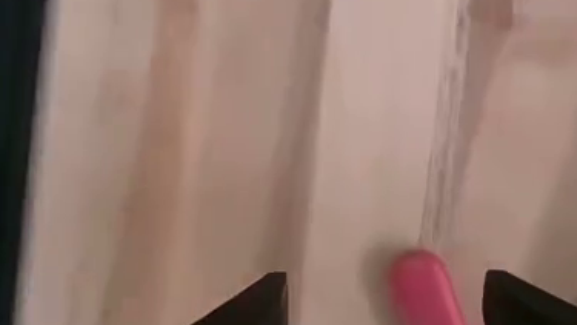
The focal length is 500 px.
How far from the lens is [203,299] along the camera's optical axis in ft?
0.547

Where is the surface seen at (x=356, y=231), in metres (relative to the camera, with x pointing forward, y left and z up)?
(0.158, -0.022, -0.022)

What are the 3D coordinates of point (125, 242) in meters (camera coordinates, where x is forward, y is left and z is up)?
(0.174, 0.054, -0.027)

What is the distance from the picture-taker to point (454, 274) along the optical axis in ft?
0.495

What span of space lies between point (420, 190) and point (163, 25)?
10.0 cm

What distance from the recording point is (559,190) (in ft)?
0.479

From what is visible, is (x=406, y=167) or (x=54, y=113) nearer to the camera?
(x=406, y=167)

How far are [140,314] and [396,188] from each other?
3.78 inches

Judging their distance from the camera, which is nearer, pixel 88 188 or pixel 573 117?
pixel 573 117

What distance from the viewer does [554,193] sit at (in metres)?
0.146

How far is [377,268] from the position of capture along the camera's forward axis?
0.156 meters

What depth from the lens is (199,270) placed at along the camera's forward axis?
168 millimetres

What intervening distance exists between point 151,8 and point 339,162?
80mm

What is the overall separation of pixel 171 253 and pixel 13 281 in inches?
2.33

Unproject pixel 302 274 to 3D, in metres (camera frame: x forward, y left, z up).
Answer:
(0.160, -0.005, -0.037)

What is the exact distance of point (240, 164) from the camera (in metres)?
0.166

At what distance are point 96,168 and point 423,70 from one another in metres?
0.114

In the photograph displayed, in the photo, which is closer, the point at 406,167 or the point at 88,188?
the point at 406,167

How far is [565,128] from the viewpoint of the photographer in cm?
14.7

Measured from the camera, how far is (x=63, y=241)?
0.178m

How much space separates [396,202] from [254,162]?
0.048 m
